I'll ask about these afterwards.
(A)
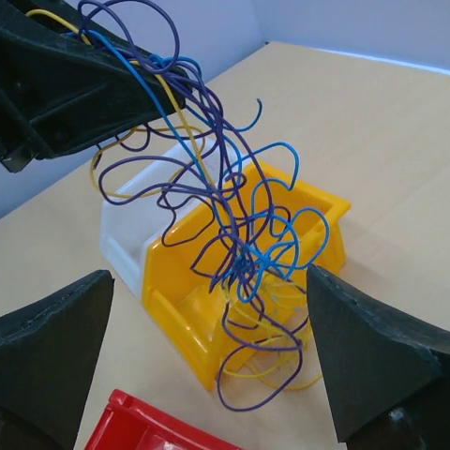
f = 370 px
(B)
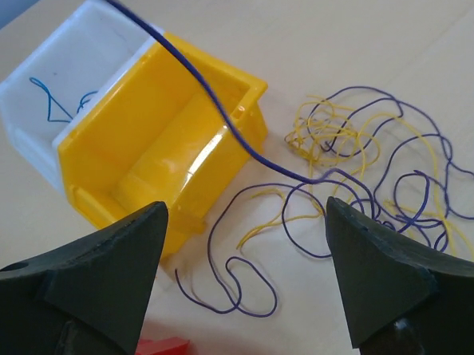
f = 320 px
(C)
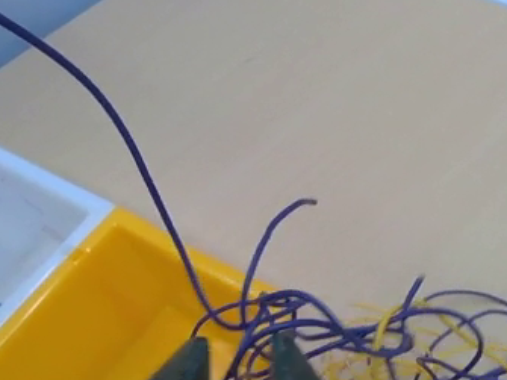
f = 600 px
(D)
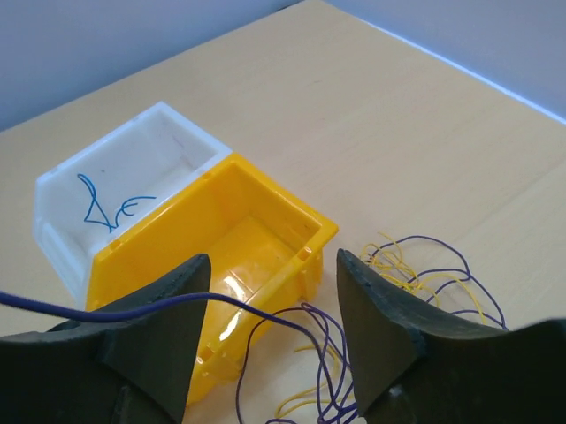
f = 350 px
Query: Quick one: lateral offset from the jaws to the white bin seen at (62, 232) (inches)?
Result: left by 7.9 inches
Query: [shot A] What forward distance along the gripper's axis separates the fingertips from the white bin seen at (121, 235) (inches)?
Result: 8.3 inches
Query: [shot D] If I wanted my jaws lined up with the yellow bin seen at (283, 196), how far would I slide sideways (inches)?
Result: right by 0.2 inches
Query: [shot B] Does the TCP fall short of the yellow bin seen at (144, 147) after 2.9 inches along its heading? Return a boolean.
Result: true
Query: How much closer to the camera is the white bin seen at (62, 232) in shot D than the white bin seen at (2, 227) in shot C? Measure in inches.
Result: 2.1 inches
